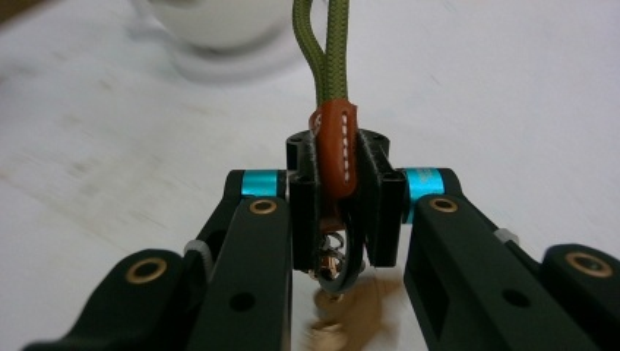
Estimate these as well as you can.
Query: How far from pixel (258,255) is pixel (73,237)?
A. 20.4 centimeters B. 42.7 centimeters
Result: A. 20.4 centimeters
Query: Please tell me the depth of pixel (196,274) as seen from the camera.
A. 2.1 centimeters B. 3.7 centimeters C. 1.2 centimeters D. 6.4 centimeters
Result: D. 6.4 centimeters
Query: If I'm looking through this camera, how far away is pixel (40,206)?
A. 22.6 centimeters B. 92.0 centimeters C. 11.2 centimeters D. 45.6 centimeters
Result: A. 22.6 centimeters
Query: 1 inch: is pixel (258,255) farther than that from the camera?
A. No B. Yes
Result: B. Yes
